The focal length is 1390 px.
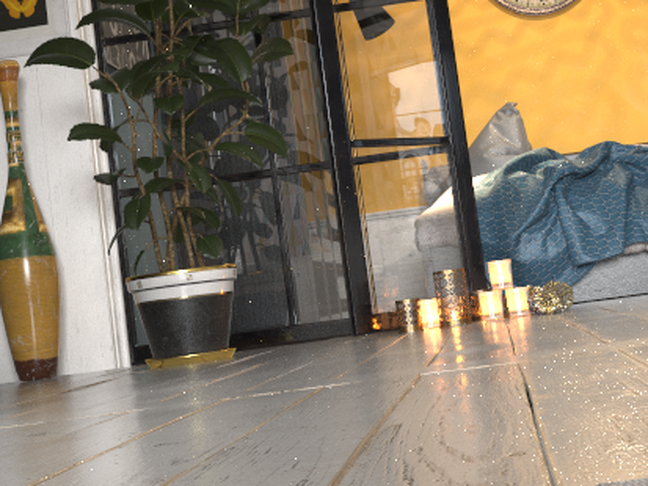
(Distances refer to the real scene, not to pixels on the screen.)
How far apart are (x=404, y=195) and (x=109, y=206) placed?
3.69ft

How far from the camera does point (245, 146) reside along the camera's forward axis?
179 inches

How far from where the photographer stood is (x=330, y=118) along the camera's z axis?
15.4 ft

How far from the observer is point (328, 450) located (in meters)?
1.27

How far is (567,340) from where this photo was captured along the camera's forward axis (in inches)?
105

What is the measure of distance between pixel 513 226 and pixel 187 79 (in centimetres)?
154

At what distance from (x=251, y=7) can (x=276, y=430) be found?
11.5 feet

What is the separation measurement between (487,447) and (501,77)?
22.1 ft

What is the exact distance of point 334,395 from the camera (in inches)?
78.8

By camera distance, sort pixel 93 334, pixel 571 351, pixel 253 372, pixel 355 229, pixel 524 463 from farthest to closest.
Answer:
pixel 93 334, pixel 355 229, pixel 253 372, pixel 571 351, pixel 524 463

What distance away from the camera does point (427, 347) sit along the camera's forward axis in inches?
129

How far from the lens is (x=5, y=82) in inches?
193

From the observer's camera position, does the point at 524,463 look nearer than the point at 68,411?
Yes

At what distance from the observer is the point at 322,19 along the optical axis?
471cm

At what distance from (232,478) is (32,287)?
376 cm

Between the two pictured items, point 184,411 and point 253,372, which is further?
point 253,372

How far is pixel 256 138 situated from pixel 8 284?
38.6 inches

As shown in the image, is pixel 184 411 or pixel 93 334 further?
pixel 93 334

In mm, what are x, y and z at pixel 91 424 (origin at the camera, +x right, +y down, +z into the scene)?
(-346, 269, 2121)

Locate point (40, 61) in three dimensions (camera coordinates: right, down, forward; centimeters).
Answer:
(-89, -57, 437)

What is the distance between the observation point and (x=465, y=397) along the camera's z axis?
5.46 feet

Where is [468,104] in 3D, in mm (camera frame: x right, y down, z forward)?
(811, -780, 7739)

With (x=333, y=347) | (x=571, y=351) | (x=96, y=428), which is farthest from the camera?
(x=333, y=347)
